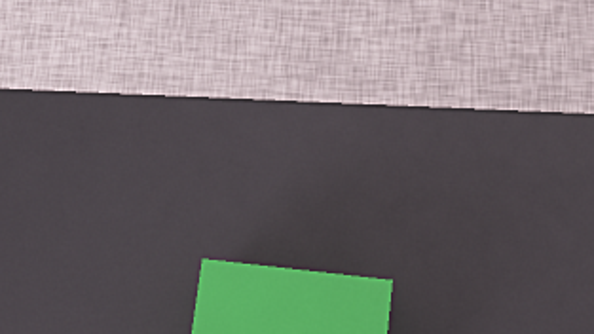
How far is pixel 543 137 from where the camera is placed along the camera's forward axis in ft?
1.145

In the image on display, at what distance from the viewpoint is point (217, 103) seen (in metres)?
0.357

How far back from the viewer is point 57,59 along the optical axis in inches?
53.64

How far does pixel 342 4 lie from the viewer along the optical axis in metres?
1.370

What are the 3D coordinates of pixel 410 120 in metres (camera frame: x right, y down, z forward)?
(0.040, -0.016, 0.352)

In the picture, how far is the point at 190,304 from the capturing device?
337 millimetres

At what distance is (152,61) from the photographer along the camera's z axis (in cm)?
135.7

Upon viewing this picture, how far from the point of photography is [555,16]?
1.354 m

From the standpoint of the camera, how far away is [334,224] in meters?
0.343

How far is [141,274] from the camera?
340 millimetres
